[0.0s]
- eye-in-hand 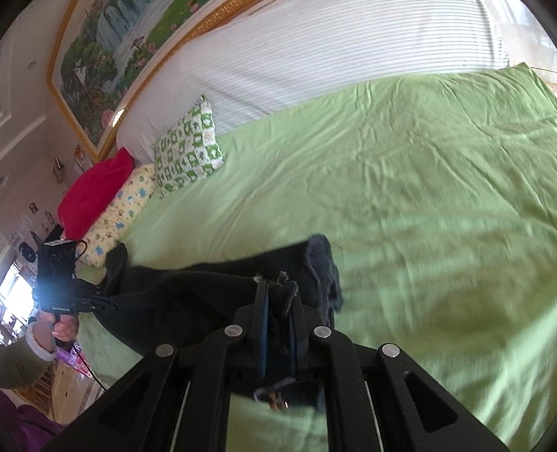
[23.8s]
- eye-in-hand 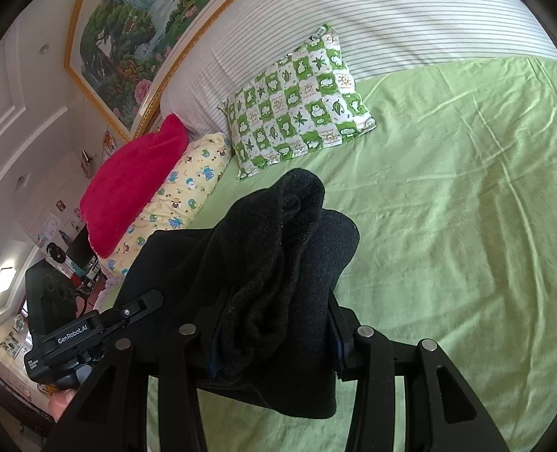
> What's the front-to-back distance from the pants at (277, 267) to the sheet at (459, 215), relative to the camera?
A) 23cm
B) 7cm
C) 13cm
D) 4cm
B
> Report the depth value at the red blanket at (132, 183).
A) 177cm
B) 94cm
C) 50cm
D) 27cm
C
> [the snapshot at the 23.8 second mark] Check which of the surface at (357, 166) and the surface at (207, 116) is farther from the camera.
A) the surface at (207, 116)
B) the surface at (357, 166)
A
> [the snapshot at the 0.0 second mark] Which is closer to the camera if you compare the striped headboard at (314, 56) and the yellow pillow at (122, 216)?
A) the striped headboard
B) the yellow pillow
A
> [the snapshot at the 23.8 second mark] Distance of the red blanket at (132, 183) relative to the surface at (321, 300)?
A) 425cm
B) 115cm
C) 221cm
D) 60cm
D
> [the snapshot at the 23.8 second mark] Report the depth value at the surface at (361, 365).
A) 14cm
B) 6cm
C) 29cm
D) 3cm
B
